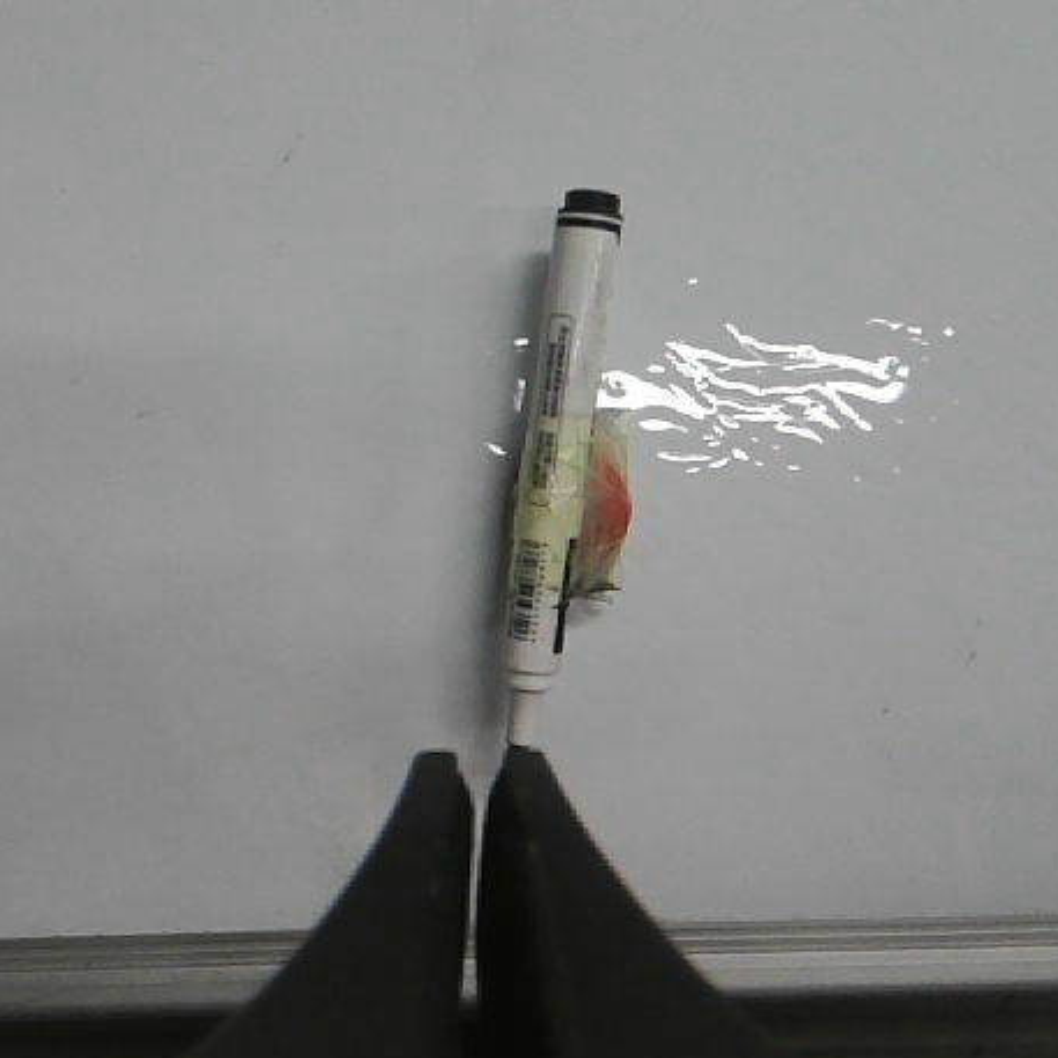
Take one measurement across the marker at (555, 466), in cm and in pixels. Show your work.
Physical span ≈ 1.4 cm
Edge pixels: (522, 462), (586, 470)
Span in pixels = √((586 − 522)² + (470 − 462)²) = 64 px
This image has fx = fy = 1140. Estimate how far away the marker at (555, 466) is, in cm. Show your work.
Distance from the camera = focal length × physical span / span in pixels = 1140 × 1.4 / 64 = 24.9 cm
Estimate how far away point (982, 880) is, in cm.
30.1
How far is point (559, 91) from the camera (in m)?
0.269
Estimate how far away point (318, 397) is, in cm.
27.6
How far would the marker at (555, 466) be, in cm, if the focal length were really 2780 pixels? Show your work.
Distance from the camera = focal length × physical span / span in pixels = 2780 × 1.4 / 64 = 60.8 cm
